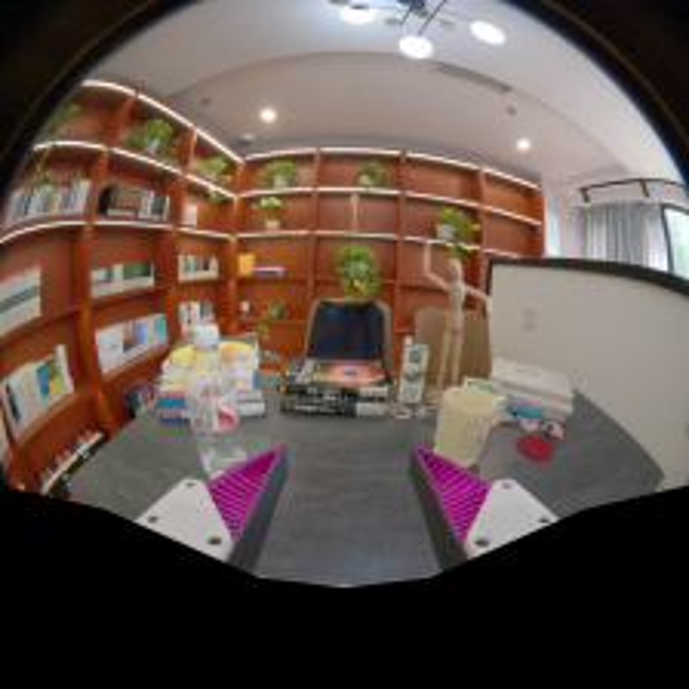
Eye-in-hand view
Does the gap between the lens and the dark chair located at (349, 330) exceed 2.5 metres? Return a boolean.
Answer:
false
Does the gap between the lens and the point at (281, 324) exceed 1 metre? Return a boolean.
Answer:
true
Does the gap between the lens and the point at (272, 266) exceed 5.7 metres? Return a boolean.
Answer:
false
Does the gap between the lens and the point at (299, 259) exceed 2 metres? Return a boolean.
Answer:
true
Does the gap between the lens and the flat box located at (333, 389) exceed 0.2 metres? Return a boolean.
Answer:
true
